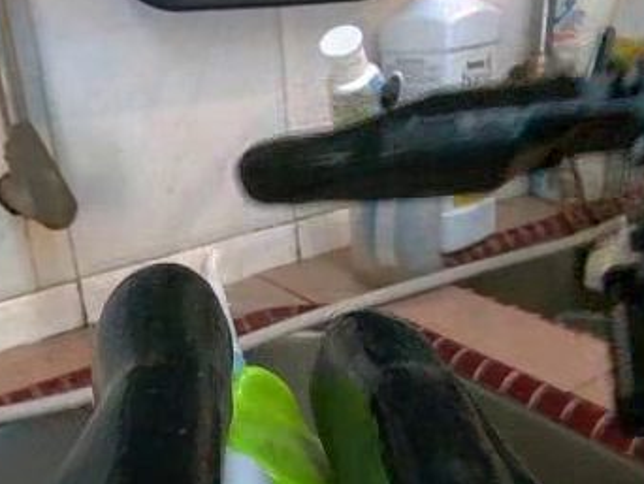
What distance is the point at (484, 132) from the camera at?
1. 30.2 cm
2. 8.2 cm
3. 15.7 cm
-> 3.
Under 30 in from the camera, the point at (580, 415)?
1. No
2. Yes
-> 2.
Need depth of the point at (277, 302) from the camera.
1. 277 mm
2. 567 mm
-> 2.
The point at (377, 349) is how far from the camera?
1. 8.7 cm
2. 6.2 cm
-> 1.
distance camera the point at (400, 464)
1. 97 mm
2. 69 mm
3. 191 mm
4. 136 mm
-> 2.
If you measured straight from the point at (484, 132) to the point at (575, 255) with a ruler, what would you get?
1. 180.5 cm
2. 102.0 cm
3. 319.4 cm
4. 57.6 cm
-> 4.
